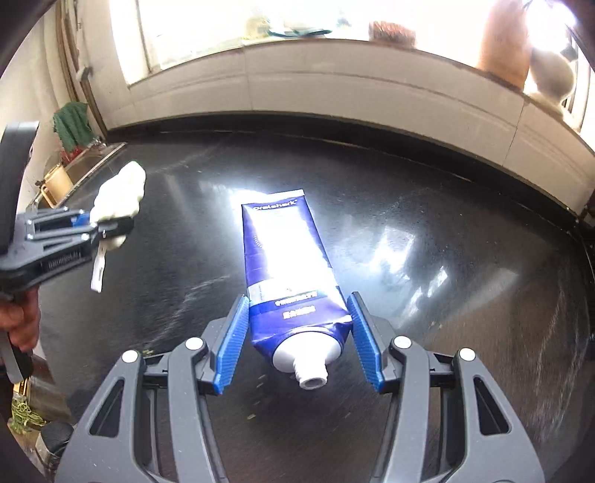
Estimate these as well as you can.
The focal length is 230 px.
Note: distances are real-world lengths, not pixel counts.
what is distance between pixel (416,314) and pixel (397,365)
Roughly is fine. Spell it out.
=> four inches
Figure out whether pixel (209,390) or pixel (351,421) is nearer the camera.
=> pixel (209,390)
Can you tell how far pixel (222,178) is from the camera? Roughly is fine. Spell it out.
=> twelve inches
